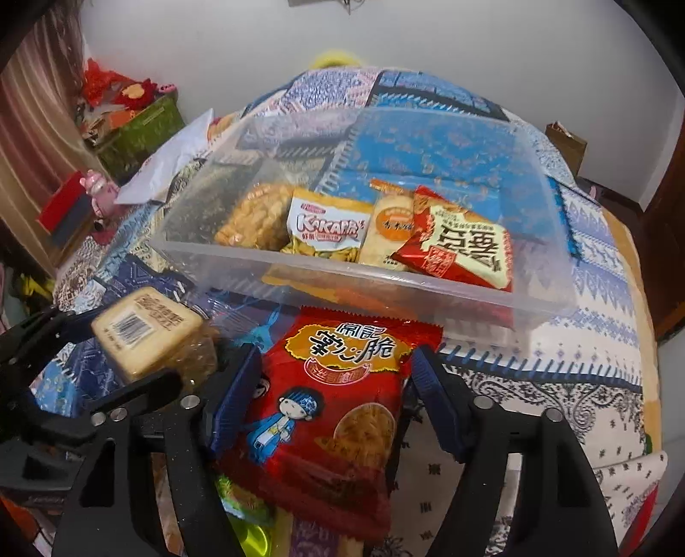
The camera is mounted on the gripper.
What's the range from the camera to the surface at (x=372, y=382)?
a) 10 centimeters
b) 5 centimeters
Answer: a
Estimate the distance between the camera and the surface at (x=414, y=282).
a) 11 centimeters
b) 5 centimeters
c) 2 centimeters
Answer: a
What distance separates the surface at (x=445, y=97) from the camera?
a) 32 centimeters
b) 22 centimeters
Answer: a
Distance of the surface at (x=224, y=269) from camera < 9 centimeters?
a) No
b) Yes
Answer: a
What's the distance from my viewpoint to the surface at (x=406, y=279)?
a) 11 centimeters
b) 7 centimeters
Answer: a
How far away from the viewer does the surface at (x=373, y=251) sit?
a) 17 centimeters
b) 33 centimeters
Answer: a
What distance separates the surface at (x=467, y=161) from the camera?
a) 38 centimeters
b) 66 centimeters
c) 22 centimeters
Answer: c
